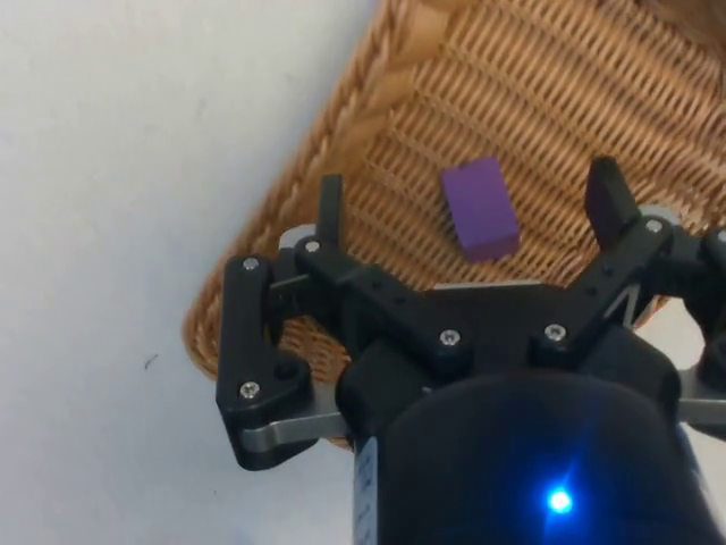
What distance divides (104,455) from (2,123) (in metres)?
0.245

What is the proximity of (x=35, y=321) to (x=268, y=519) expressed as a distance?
0.226 meters

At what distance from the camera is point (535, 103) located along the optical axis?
343mm

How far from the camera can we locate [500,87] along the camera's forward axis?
340mm

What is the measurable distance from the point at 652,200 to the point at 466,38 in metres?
0.125

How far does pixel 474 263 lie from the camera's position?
38.8cm

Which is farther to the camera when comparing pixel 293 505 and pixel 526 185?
pixel 293 505

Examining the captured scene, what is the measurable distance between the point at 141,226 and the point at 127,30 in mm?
108

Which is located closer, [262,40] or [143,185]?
[262,40]

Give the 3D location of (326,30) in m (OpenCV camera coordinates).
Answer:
(-0.019, -0.123, 0.335)

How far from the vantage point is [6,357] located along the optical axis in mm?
449

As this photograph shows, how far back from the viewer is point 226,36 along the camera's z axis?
0.338 meters

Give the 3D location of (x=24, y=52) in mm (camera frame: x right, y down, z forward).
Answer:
(-168, -114, 344)

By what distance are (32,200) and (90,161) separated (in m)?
0.044

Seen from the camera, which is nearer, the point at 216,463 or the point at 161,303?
the point at 161,303

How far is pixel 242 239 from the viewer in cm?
33.0

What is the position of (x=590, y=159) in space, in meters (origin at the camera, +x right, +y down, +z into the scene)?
(0.116, -0.064, 0.356)

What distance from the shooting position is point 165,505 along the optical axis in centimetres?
52.4

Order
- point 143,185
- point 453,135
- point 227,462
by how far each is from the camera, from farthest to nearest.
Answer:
1. point 227,462
2. point 143,185
3. point 453,135

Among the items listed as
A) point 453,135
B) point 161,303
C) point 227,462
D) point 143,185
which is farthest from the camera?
point 227,462

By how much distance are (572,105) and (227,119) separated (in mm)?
175

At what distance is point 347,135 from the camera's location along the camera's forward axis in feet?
1.063

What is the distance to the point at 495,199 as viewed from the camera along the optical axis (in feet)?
1.150
